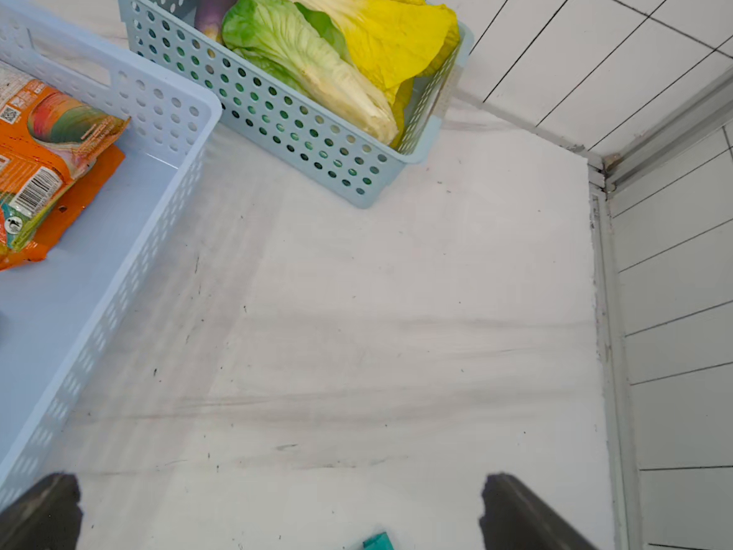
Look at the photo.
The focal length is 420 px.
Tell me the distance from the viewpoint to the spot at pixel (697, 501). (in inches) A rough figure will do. 17in.
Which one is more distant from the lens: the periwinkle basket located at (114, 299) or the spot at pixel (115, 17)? The spot at pixel (115, 17).
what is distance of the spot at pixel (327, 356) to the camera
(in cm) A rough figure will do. 34cm.
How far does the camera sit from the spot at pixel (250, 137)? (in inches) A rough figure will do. 15in.
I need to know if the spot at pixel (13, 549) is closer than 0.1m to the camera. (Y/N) Y.
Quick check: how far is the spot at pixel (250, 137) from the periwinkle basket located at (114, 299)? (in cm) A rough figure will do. 22cm.
